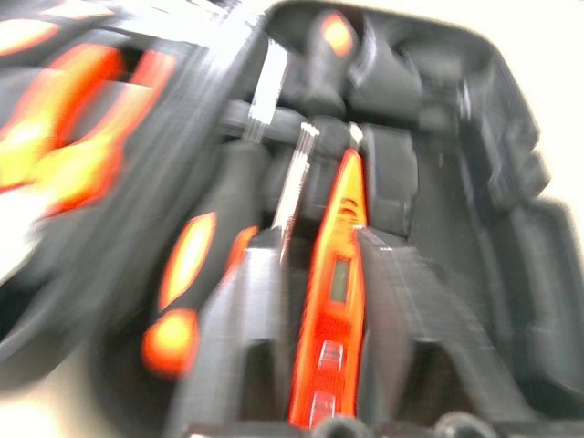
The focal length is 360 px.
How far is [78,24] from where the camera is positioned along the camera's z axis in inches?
6.89

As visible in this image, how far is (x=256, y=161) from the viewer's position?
137 mm

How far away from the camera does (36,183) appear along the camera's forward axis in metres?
0.12

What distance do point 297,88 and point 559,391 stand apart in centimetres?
14.9

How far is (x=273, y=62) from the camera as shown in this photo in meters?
0.19

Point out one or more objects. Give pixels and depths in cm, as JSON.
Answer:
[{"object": "black-and-orange screwdriver", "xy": [187, 273], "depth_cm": 10.1}, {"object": "slim orange tester screwdriver", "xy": [335, 301], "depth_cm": 10.4}]

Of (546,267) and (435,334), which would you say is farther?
(546,267)

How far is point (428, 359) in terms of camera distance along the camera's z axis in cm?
6.2

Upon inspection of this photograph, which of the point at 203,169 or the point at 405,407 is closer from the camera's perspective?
the point at 405,407

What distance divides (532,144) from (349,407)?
0.13m

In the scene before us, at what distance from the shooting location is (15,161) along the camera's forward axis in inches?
4.71

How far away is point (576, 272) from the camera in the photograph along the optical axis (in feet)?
0.37

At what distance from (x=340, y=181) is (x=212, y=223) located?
5.1cm

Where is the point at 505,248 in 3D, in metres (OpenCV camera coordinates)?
(0.079, 0.010, 0.132)

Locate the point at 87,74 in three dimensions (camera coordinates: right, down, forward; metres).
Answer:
(-0.089, -0.063, 0.155)

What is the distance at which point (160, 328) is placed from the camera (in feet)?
0.30

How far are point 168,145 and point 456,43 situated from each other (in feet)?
0.60

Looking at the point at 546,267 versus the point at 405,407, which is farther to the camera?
the point at 546,267
